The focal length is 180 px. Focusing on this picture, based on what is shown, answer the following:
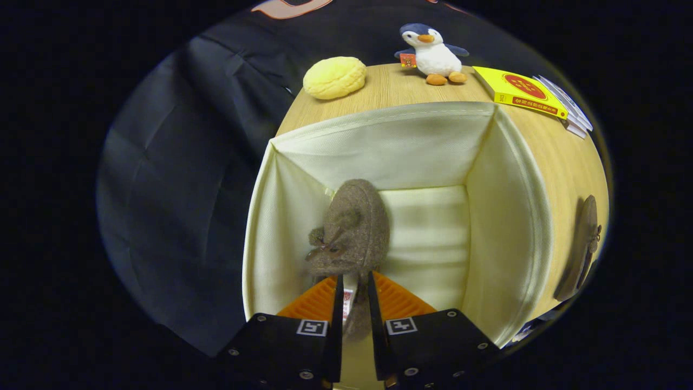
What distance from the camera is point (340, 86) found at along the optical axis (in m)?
0.34

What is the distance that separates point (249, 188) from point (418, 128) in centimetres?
85.5

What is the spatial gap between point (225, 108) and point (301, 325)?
0.94 meters

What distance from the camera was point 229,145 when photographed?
2.099 ft

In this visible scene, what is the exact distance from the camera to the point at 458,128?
0.360 ft

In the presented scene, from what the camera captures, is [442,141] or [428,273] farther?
[428,273]

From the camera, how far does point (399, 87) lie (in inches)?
13.48

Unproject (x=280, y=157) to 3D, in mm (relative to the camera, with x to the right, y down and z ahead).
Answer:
(-69, -50, 159)

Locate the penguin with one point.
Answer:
[433, 54]

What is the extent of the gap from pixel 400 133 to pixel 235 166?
81.6 centimetres

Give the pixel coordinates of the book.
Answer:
(522, 92)

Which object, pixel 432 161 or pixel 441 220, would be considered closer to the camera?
pixel 432 161

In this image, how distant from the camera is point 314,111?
0.42 meters

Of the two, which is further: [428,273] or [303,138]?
[428,273]

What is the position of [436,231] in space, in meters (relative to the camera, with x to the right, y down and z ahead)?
(0.113, 0.045, 0.214)

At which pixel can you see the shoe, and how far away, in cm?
[354, 230], 17.7 cm

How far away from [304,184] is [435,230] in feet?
0.59

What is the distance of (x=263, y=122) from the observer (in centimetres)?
75.2

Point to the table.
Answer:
(563, 162)

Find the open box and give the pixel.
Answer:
(514, 216)

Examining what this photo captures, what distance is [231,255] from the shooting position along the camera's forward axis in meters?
0.62

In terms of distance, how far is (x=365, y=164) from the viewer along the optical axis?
17.9 centimetres
